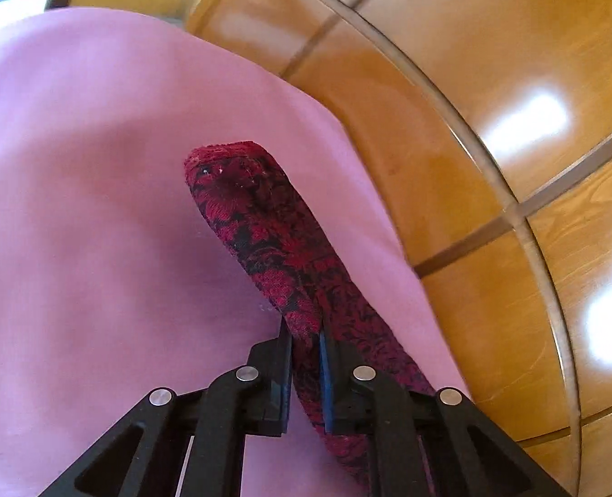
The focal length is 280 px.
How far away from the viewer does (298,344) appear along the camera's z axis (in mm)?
102

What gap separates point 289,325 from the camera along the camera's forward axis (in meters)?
0.103

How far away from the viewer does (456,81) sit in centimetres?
26.5

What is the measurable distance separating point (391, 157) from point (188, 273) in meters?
0.307

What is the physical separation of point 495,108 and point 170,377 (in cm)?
39.2

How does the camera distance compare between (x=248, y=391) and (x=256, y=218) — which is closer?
(x=248, y=391)

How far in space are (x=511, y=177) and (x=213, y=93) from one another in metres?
0.334

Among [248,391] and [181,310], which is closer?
[248,391]

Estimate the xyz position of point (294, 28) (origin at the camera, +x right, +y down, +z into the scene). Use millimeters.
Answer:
(-21, -395, 388)

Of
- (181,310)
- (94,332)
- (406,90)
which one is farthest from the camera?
(406,90)

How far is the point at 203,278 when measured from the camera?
0.454 ft

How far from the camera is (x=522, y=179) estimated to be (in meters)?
0.249

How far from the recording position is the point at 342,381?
0.248 feet

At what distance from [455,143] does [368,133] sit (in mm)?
122

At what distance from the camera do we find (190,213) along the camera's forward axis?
0.150m

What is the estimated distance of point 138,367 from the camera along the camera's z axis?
9.6 cm

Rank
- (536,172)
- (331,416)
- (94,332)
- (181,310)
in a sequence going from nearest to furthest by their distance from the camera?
1. (331,416)
2. (94,332)
3. (181,310)
4. (536,172)

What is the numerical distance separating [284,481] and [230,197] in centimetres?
14.0

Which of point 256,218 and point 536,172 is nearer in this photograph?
point 256,218

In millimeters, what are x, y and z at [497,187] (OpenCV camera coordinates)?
(230, -73, 272)

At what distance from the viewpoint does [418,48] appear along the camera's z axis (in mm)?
279

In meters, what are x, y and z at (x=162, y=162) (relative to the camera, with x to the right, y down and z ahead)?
(-0.089, -0.053, 0.151)
